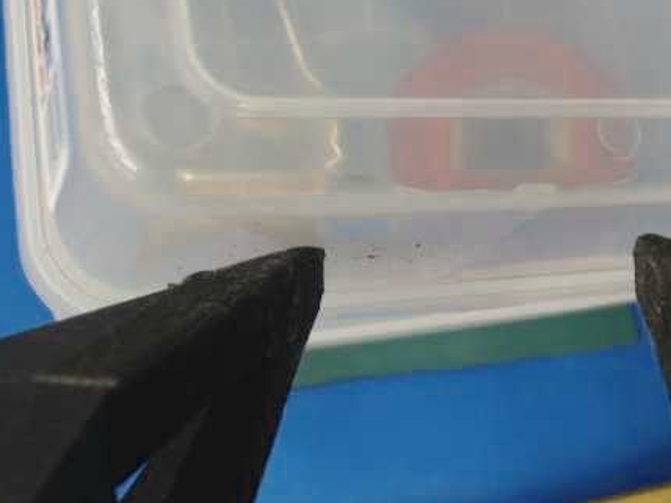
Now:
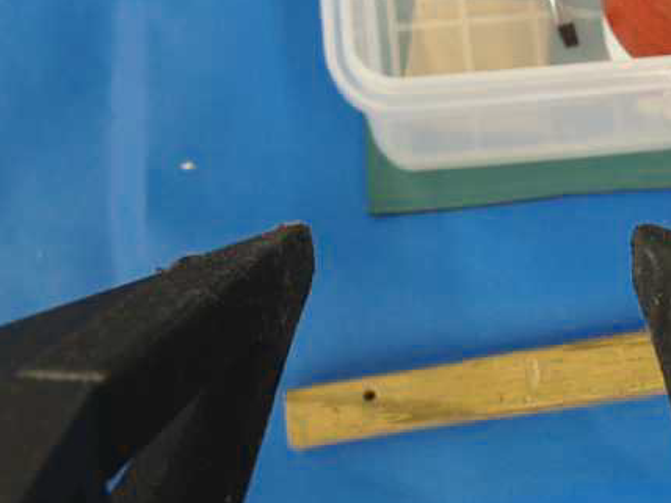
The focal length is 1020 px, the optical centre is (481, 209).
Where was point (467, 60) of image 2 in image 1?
hidden
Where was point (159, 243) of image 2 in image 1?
out of view
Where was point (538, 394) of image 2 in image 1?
out of view
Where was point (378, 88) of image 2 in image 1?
hidden
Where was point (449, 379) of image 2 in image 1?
out of view
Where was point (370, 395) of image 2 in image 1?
out of view
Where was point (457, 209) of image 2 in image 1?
hidden
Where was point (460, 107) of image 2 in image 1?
hidden
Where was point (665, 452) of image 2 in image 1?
out of view
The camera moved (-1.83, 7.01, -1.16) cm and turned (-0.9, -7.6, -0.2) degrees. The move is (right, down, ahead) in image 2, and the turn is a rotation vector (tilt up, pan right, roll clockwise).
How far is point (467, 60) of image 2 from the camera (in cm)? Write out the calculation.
Match in image 1: hidden, so can't triangulate
Depth ≈ 35.2 cm
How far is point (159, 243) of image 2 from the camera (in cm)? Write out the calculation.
Match in image 1: out of view, so can't triangulate
Depth ≈ 33.4 cm
